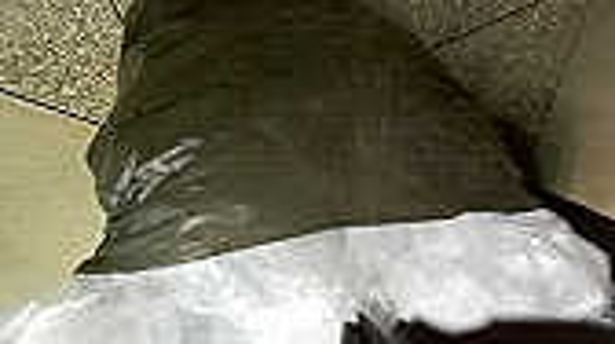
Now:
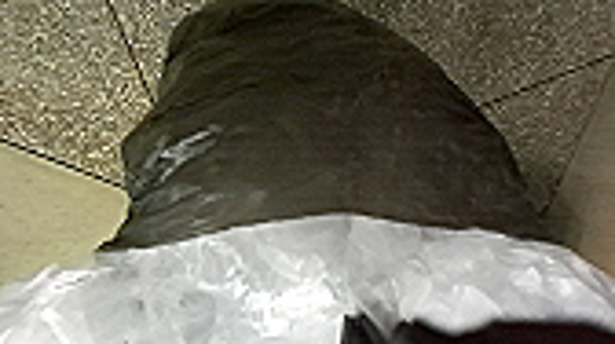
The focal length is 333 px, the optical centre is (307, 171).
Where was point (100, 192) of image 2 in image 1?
[76, 130]
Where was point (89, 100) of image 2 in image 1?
[58, 33]
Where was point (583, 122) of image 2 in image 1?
[568, 47]
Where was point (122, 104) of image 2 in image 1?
[94, 35]
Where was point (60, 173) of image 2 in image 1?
[30, 112]
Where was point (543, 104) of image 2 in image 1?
[529, 28]
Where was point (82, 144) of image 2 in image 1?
[55, 81]
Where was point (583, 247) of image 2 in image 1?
[577, 172]
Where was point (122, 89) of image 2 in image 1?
[93, 20]
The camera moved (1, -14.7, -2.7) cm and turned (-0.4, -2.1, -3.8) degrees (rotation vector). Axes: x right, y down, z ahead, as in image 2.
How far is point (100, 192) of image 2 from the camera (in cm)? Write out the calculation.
In image 1: (76, 130)
Lens distortion: small
Corrected for the turn = (76, 130) rotated by (0.4, 2.1, 3.8) degrees = (97, 114)
Disparity in y = 114 - 192 = -78 px
Pixels from centre = 114 - 171 = -57 px
Depth = (focal length * move down - pixels from centre * move ahead) / disparity = (333 * (-14.7) - (-57) * (-2.7)) / (-78) = (-4895.1 - 153.9) / (-78) = -5049 / (-78) = 64.7 cm
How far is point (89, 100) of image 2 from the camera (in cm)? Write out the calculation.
In image 1: (58, 33)
Lens distortion: small
Corrected for the turn = (58, 33) rotated by (0.4, 2.1, 3.8) degrees = (85, 18)
Disparity in y = 18 - 100 = -82 px
Pixels from centre = 18 - 171 = -153 px
Depth = (focal length * move down - pixels from centre * move ahead) / disparity = (333 * (-14.7) - (-153) * (-2.7)) / (-82) = (-4895.1 - 413.1) / (-82) = -5308.2 / (-82) = 64.7 cm
